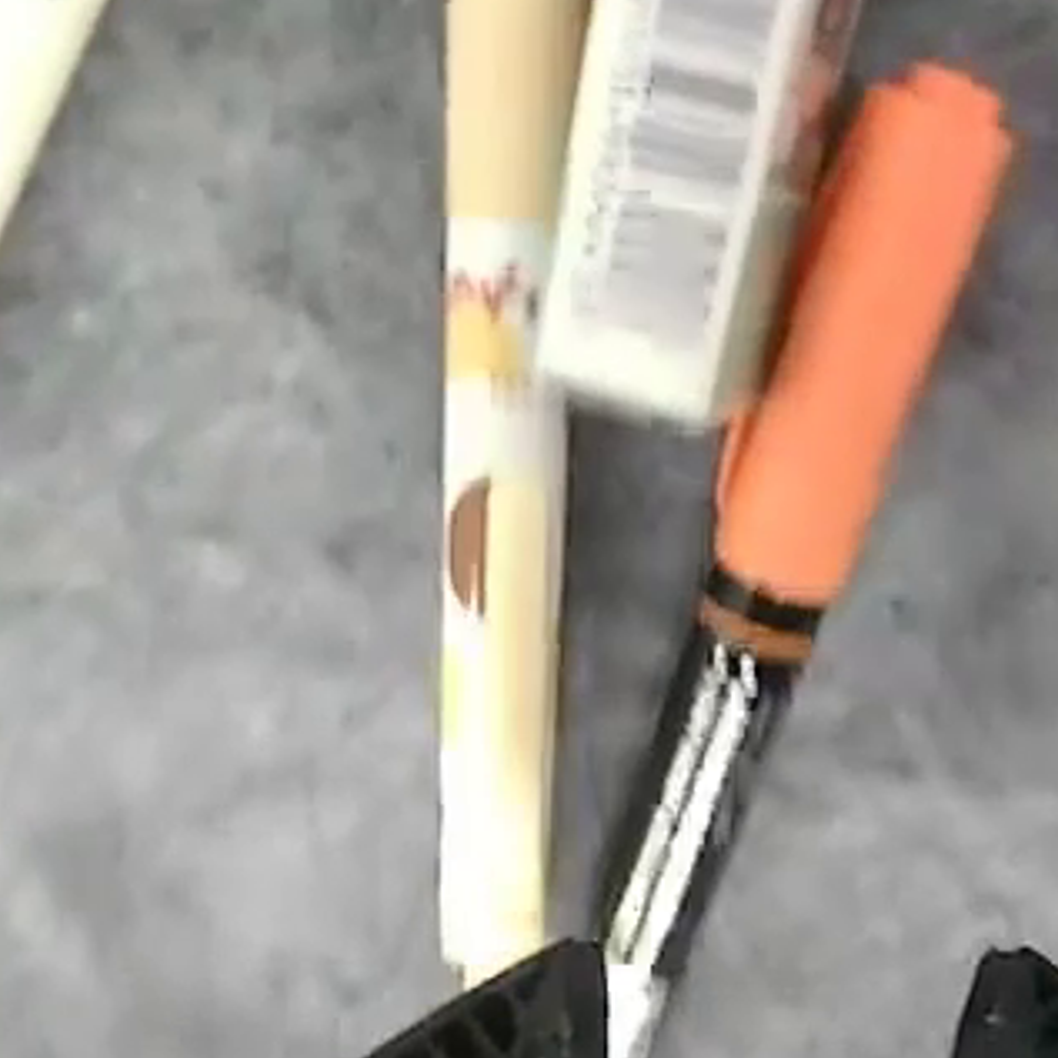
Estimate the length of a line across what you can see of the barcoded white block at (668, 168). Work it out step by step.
Physical size ≈ 1.9 cm
Edges: (572, 150), (804, 195)
Size in pixels = sqrt((804 - 572)^2 + (195 - 150)^2) = 236 px
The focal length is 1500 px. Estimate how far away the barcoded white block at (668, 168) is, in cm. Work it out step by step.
Depth = focal length * physical size / size in pixels = 1500 * 1.9 / 236 = 12.1 cm
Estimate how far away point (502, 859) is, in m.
0.15
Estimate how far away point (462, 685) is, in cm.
14.2
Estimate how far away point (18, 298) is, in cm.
14.2
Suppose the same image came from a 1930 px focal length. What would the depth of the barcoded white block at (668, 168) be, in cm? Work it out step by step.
Depth = focal length * physical size / size in pixels = 1930 * 1.9 / 236 = 15.5 cm
